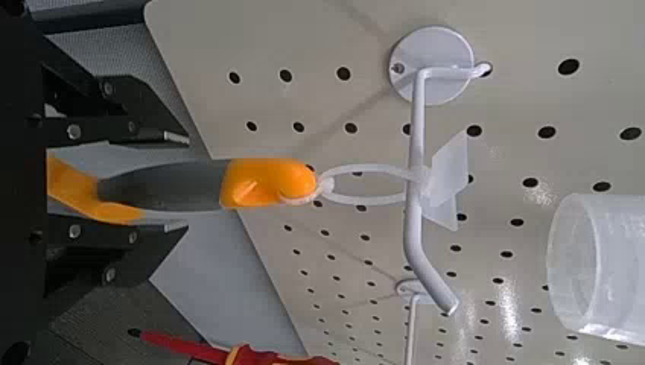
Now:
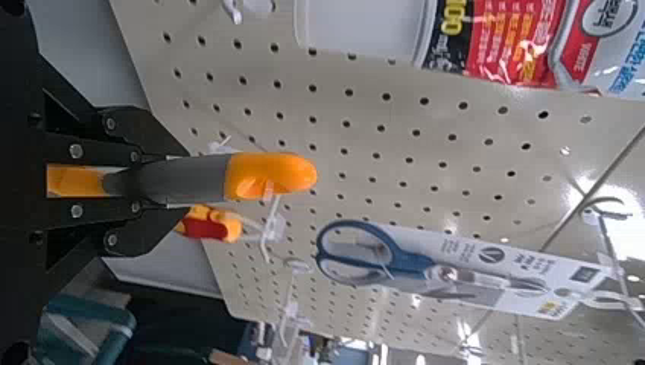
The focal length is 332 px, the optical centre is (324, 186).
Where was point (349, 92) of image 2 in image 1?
[517, 221]
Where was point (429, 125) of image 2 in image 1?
out of view
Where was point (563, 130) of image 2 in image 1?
out of view
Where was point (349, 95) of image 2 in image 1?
[516, 224]
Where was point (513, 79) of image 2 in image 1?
out of view
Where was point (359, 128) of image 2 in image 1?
[527, 259]
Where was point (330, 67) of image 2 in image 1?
[492, 195]
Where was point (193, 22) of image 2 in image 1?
[299, 150]
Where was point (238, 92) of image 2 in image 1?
[353, 218]
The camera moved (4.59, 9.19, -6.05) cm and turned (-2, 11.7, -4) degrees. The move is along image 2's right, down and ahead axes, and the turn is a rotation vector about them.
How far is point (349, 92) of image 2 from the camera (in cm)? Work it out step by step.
Match in image 1: (517, 221)
Lens distortion: small
Without the rotation = (517, 221) rotated by (2, -11.7, 4) degrees = (432, 217)
Shift in y = 217 - 92 = 125 px
Pixels from centre = 217 - 186 = 31 px
Depth = (focal length * move down - pixels from centre * move ahead) / shift = (332 * 9.19 - 31 * (-6.05)) / 125 = (3051.08 - (-187.55)) / 125 = 3238.63 / 125 = 25.9 cm
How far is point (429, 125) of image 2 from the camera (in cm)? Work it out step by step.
Match in image 1: out of view, so can't triangulate
Estimated depth ~ 26.3 cm
